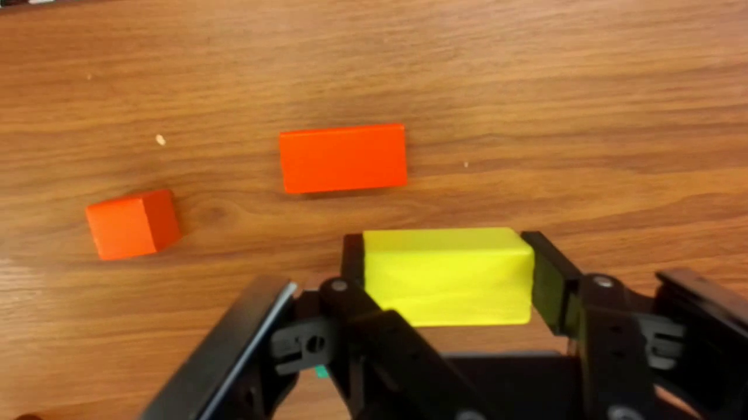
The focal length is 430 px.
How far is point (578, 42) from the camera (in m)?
0.21
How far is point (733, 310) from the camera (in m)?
0.11
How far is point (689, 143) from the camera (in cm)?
22.4
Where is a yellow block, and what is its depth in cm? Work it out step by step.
Location: (449, 277)
Edges: (448, 228), (450, 326)
Size in the image = sqrt((450 - 448)^2 + (326 - 228)^2) = 98 px
True size ≈ 3.6 cm
Depth = focal length * true size / size in the image = 430 * 3.6 / 98 = 15.8 cm
